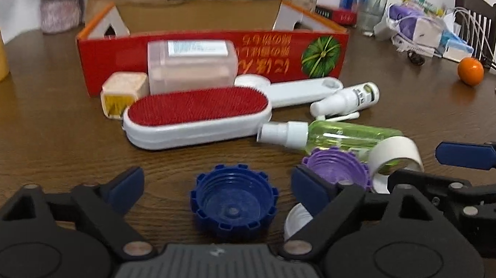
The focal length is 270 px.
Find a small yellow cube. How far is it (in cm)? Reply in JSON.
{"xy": [124, 95], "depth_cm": 24.2}
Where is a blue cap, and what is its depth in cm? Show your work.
Position in the image: (234, 203)
Opposite edges: (189, 202), (277, 202)
Size in pixels = 277 - 189 = 88 px
Real size ≈ 5.3 cm
Depth = focal length * real size / size in pixels = 270 * 5.3 / 88 = 16.3 cm
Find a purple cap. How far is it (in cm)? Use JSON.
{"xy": [335, 166], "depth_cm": 18.1}
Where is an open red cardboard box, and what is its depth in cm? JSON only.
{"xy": [275, 54], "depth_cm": 31.0}
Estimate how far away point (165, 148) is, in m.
0.21
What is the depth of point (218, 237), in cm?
15.2
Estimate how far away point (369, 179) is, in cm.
17.1
